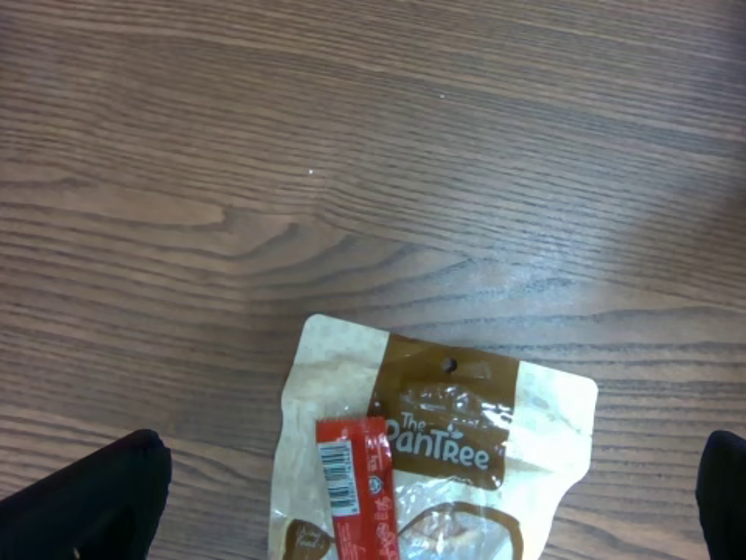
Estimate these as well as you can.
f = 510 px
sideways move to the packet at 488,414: Right: 0.03 m
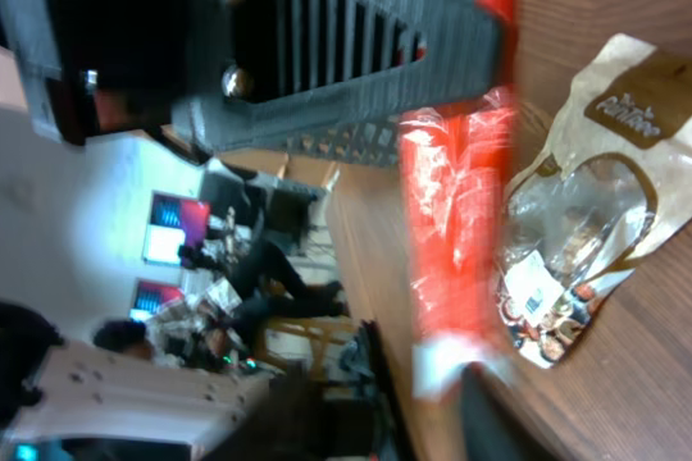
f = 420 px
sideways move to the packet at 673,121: Right: 0.17 m
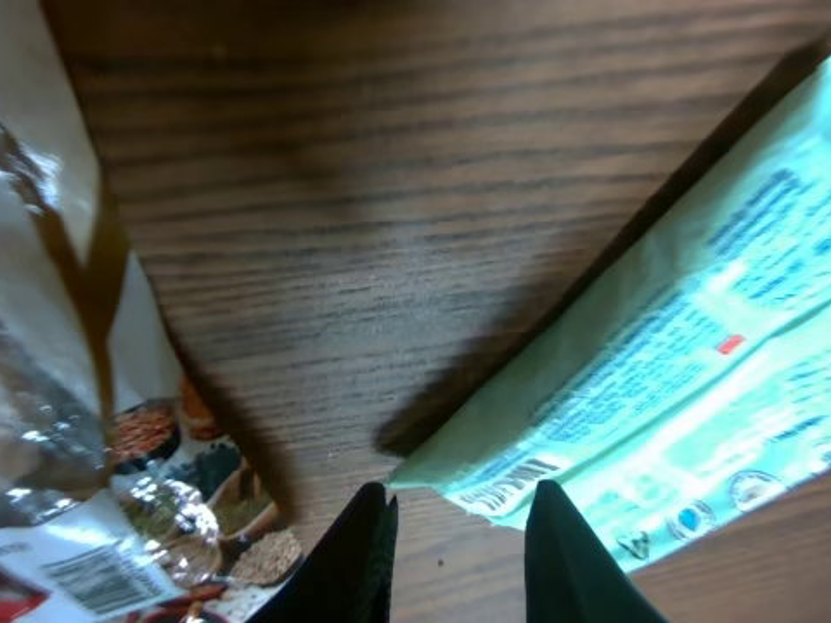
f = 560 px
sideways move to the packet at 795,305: Right: 0.06 m
